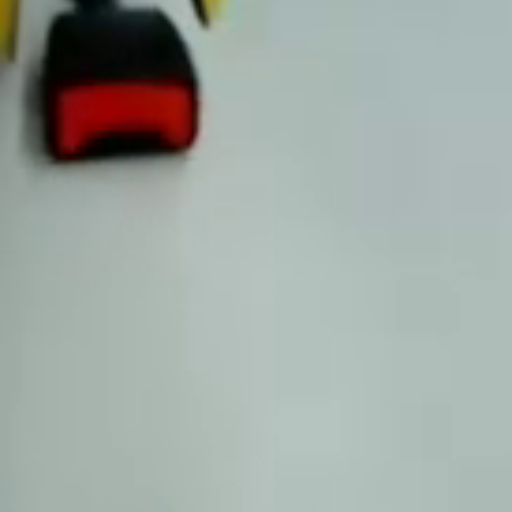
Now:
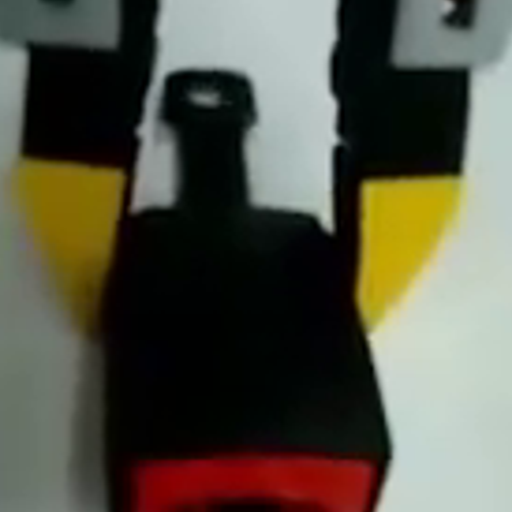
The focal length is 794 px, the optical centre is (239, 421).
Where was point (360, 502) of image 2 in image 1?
[181, 121]
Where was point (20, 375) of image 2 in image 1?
out of view
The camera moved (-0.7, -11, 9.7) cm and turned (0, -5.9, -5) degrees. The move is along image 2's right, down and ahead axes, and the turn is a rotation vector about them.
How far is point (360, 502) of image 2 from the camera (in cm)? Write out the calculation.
In image 1: (181, 121)
Lens distortion: too large to triangulate
Estimated depth ≈ 14.2 cm
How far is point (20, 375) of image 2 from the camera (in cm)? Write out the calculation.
In image 1: out of view, so can't triangulate
Estimated depth ≈ 17.2 cm
